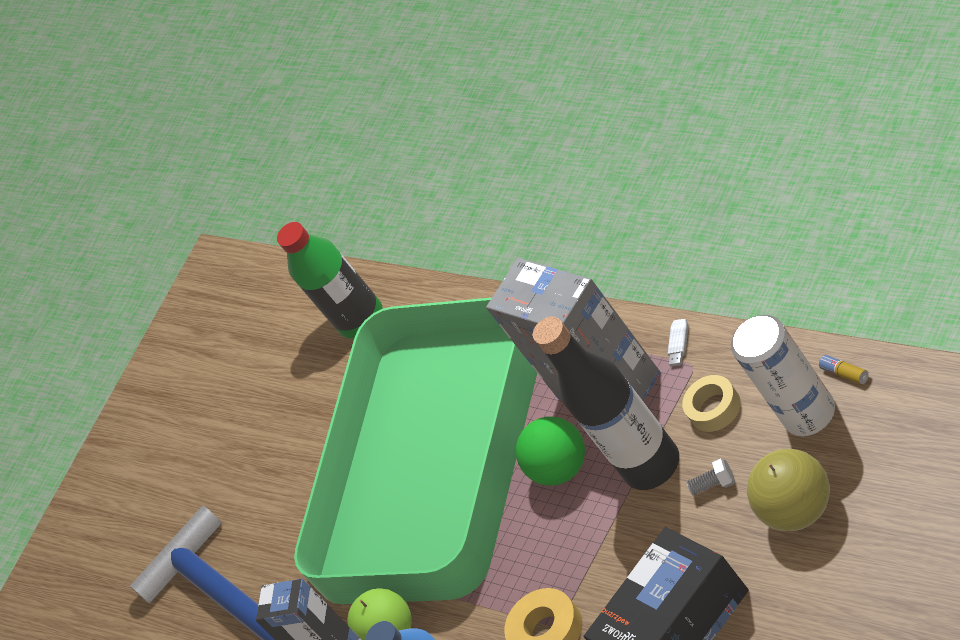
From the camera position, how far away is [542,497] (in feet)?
10.629

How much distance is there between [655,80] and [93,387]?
91.5cm

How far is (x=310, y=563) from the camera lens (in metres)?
3.293

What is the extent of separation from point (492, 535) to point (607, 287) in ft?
4.064

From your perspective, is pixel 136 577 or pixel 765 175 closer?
pixel 136 577

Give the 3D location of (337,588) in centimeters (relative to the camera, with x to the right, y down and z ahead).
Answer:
(-13.8, 26.1, 325.1)

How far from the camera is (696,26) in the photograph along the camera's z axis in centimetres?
463.5

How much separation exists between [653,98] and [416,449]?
1.354 metres

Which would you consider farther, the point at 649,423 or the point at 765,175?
the point at 765,175

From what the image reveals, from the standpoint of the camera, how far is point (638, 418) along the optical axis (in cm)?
312.2

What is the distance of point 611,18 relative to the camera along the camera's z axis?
15.490 feet

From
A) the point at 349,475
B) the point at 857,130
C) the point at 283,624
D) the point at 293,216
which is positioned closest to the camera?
the point at 283,624

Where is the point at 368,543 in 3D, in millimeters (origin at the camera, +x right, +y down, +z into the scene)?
(-110, 221, 3304)

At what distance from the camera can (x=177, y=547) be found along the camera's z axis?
3389 millimetres

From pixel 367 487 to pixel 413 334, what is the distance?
183 millimetres

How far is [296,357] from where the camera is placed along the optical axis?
11.491 ft

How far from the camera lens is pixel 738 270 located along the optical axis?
4.345m

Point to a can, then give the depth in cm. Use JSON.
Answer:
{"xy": [783, 375], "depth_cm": 306.1}
